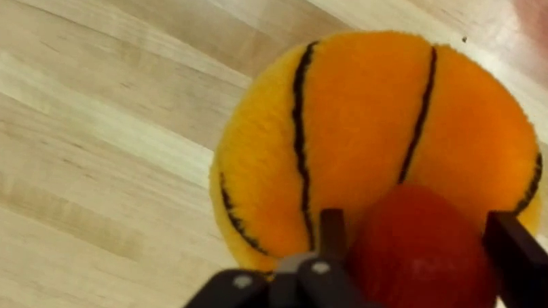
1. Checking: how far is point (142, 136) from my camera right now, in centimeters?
31.4 cm
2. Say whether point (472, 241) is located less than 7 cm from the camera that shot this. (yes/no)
no
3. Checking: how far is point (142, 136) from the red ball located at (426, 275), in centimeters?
22.4 cm
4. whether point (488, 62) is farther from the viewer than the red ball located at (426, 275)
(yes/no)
yes
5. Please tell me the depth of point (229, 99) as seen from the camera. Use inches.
11.7 in
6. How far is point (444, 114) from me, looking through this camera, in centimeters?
16.8 cm
